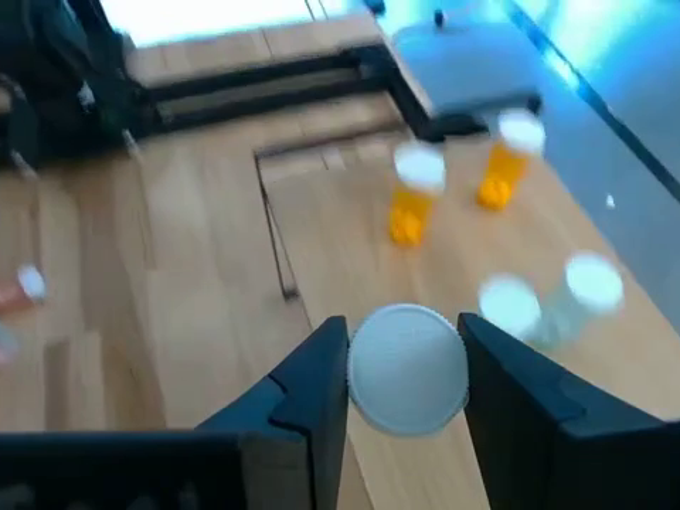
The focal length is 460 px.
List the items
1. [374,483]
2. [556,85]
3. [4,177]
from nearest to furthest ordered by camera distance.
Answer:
[374,483] < [4,177] < [556,85]

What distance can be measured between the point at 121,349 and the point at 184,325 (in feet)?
0.18

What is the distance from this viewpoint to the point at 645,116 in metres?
1.80

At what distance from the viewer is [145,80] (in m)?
0.56

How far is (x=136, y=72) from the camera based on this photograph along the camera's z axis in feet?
1.87

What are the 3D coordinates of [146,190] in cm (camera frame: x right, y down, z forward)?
(-20.2, -6.8, 49.1)

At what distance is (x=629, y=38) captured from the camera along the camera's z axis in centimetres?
209.1

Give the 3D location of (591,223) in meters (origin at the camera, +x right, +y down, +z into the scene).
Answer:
(0.166, -0.021, 0.293)

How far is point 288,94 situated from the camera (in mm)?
558

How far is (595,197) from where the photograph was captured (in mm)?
1589

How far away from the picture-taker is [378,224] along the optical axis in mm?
289

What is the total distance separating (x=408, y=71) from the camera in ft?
1.91

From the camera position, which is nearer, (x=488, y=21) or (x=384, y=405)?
(x=384, y=405)

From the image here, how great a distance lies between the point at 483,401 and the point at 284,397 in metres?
0.04

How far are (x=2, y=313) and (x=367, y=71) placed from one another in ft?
1.52

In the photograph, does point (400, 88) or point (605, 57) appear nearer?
point (400, 88)

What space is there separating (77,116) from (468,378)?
1.724ft

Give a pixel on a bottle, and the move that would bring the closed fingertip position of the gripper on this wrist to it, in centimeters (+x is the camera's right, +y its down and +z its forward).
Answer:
(408,370), offset (-0.2, 0.4, -1.8)
